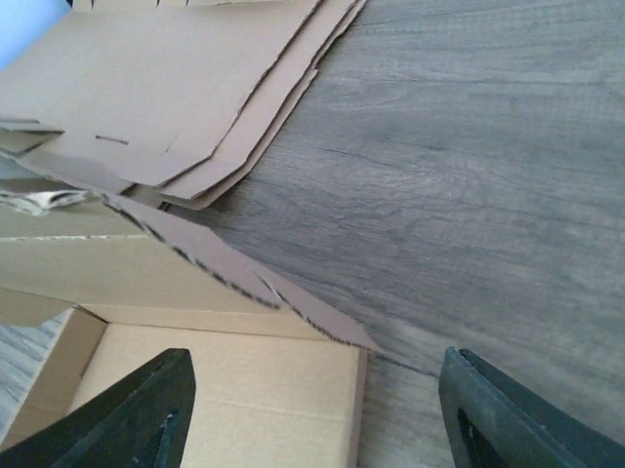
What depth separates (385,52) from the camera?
360 millimetres

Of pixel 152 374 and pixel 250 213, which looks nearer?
pixel 152 374

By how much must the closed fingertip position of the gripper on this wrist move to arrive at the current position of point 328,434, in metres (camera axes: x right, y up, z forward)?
(0.008, -0.070, 0.103)

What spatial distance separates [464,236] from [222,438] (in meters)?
0.185

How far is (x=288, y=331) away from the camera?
0.737 feet

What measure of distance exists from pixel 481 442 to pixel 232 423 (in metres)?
0.171

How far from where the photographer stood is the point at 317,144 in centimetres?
31.9

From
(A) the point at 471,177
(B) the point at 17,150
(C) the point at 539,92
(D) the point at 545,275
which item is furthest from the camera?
(B) the point at 17,150

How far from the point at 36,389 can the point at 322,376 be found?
17.9 cm

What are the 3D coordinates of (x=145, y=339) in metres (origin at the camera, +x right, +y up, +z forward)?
(-0.115, -0.074, 0.265)

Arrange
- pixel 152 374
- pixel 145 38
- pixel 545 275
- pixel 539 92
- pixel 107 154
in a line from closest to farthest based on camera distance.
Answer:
pixel 152 374, pixel 545 275, pixel 539 92, pixel 107 154, pixel 145 38

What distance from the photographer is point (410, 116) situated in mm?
304

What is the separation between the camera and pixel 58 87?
52.9 cm

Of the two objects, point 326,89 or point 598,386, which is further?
point 326,89

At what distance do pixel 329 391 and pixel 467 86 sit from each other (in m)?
0.254

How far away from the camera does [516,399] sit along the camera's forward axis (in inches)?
2.63

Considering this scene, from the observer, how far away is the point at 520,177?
244 millimetres

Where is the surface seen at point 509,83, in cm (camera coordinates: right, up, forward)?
(15.3, 11.7, 29.2)

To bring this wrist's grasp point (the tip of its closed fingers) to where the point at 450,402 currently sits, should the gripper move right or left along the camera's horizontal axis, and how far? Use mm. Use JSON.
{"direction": "right", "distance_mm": 30}

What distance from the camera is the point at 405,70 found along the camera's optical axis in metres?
0.337

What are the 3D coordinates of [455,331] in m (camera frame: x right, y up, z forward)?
(0.079, -0.053, 0.206)

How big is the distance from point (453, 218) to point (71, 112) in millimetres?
477

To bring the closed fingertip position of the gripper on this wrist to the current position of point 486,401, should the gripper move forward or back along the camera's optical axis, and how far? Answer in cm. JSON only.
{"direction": "back", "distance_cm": 2.6}

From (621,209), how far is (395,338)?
14.8 cm

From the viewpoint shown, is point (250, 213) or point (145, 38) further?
point (145, 38)

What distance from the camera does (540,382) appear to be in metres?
0.182

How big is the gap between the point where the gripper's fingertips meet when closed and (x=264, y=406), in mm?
139
